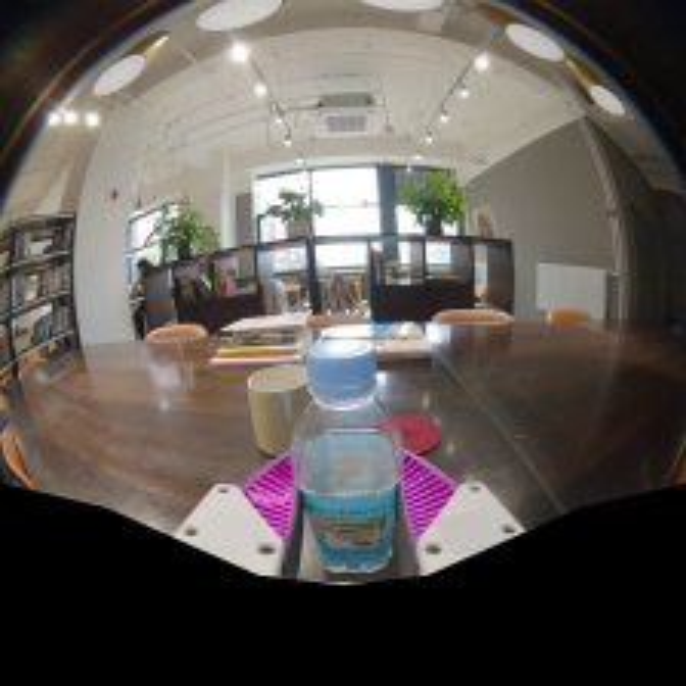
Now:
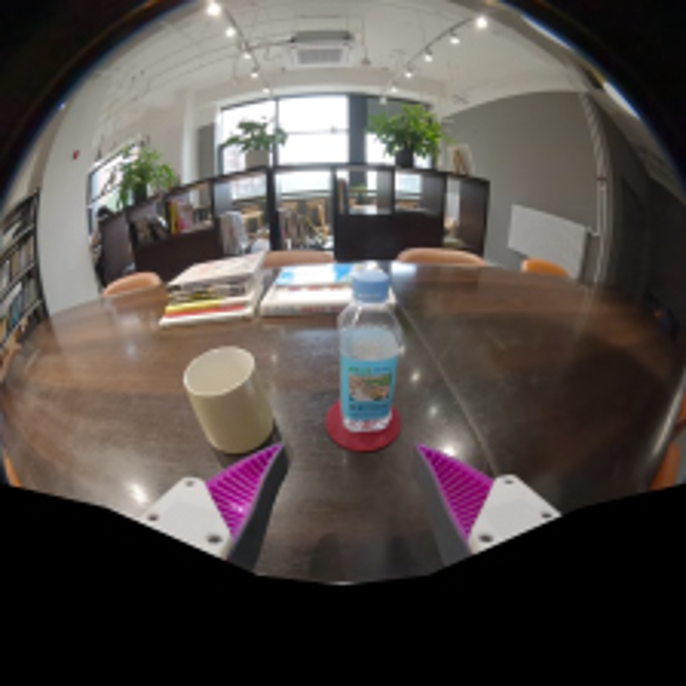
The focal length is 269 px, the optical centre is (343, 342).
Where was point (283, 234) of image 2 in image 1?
[323, 304]
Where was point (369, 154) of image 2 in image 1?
[400, 225]
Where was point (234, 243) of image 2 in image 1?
[276, 310]
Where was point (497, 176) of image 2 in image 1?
[520, 235]
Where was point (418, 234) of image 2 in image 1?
[450, 301]
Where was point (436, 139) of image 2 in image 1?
[460, 205]
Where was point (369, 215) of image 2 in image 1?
[403, 286]
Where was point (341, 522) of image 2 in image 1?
hidden
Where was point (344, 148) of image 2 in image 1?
[377, 221]
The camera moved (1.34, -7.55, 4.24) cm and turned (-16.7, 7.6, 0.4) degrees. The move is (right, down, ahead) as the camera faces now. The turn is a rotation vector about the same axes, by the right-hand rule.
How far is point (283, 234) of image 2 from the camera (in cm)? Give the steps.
Match in image 1: (323, 304)
Lens distortion: too large to triangulate
Depth by eye ~ 159.4 cm
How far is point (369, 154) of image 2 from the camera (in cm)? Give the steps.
Match in image 1: (400, 225)
Lens distortion: too large to triangulate
Depth by eye ~ 488.0 cm
